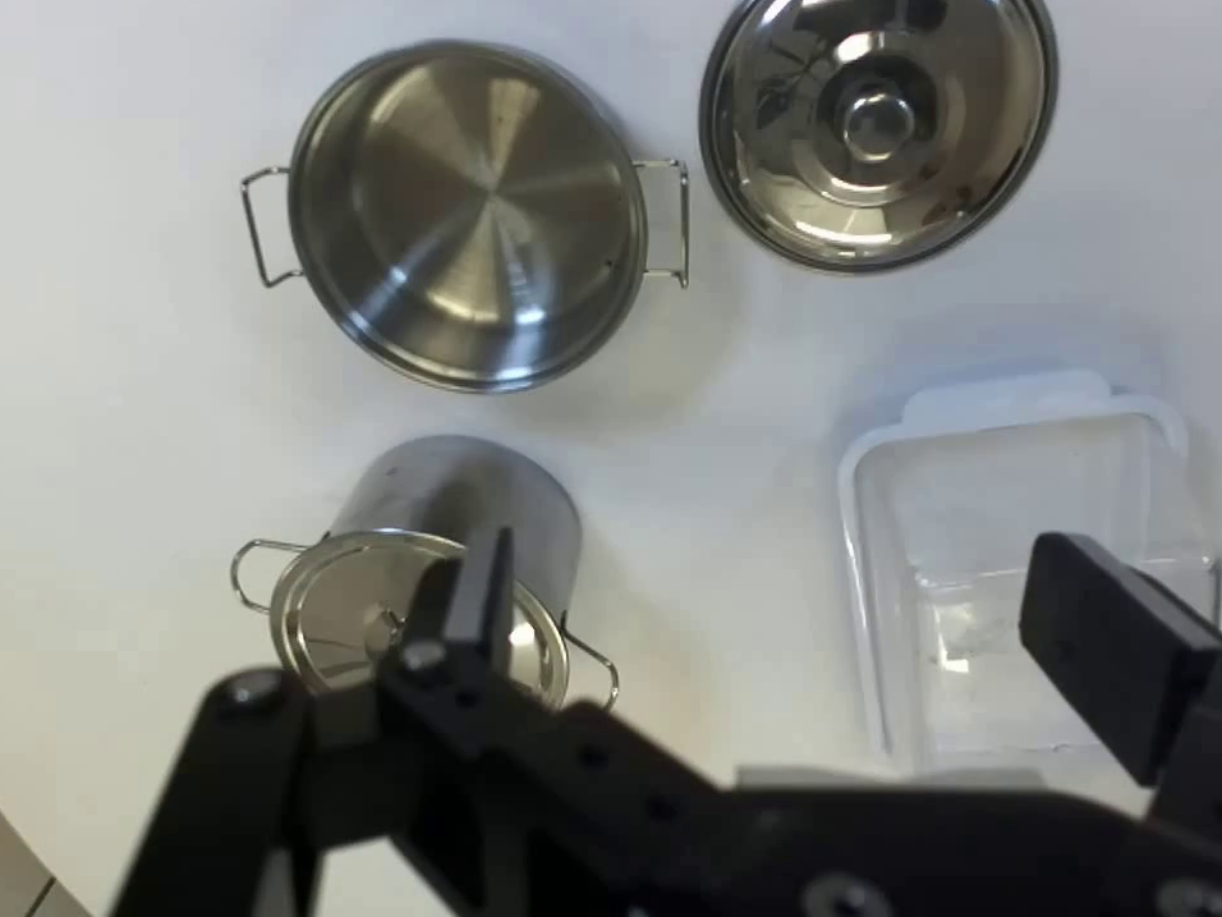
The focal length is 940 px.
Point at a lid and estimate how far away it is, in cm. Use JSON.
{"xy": [874, 94], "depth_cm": 26.0}
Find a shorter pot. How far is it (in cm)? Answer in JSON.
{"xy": [465, 196], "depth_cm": 28.0}
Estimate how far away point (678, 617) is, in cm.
35.6
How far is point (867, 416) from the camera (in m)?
0.311
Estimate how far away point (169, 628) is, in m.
0.394
